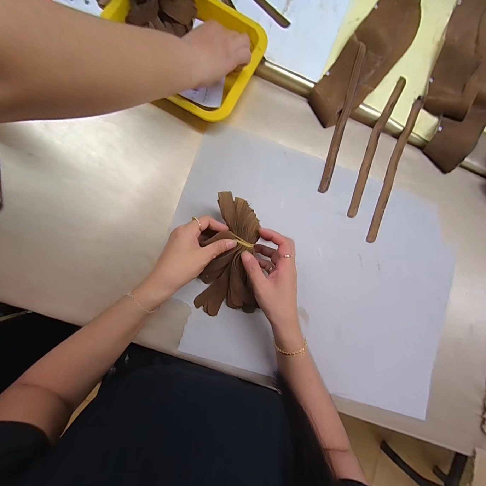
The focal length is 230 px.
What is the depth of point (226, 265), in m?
0.34
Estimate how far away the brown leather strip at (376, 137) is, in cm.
45.3
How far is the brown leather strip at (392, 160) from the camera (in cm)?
45.7
